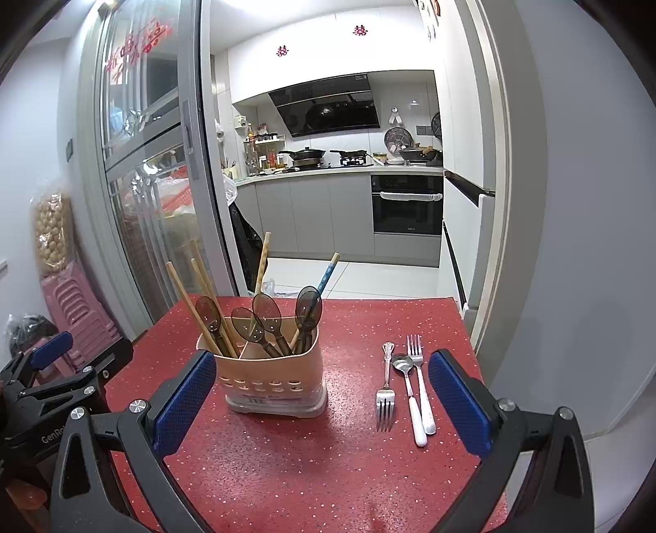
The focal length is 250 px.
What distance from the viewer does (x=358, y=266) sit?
2.04m

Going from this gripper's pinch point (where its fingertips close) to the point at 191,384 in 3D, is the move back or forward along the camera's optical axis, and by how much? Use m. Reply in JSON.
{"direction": "back", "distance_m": 0.041}

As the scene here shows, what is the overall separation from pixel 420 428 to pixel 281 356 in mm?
213

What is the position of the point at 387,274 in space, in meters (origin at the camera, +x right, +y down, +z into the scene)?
(0.503, -0.043, 1.873)

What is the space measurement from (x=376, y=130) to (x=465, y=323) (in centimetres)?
203.4

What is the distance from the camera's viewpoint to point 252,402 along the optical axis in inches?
12.72

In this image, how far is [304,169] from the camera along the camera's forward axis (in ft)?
6.75

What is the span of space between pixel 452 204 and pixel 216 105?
2.39 m

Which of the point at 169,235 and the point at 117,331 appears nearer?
the point at 169,235

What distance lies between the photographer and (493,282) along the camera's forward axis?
0.36m

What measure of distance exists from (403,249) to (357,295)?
0.58m

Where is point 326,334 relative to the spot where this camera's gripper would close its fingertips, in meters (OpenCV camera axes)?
(0.009, 0.073, 0.367)

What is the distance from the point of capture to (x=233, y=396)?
0.32 meters

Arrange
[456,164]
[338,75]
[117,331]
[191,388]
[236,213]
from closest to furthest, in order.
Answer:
[191,388], [456,164], [236,213], [117,331], [338,75]

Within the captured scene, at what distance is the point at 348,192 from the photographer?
1.84 meters

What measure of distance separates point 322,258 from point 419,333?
1788 mm

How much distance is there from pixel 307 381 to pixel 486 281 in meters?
0.36

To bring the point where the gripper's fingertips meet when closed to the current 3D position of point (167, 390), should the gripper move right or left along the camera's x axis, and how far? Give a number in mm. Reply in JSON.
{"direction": "left", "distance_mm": 61}

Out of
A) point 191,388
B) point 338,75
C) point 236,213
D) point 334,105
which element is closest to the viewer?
point 191,388

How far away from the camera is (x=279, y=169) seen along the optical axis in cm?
228.0

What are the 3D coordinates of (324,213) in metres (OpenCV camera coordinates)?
(0.025, -0.539, 2.002)

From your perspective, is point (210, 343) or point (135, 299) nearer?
point (210, 343)

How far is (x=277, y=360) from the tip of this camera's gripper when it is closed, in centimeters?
15.7

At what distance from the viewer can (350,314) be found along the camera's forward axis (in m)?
0.55

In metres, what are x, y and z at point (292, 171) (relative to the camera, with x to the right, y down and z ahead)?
(-0.262, -0.994, 2.158)

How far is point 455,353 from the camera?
0.39 m

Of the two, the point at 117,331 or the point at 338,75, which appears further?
the point at 338,75
